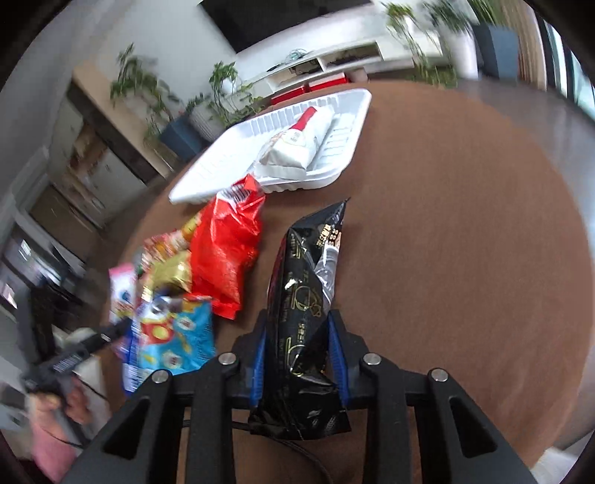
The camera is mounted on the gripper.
what is distance of the round brown table at pixel (465, 261) to the camera
Report lengths in metres.
Answer: 0.110 m
Estimate depth: point (451, 402). Report lengths in metres.
Answer: 0.051 m
How far back from the lens is the black snack bag at pixel (305, 294) in metres?
Answer: 0.105 m
What's the range from the camera to point (293, 319) in metres?
Answer: 0.099 m
Tell me how far it is between the round brown table at pixel (465, 261) and point (477, 165). Report lengths in metres.
Answer: 0.095 m
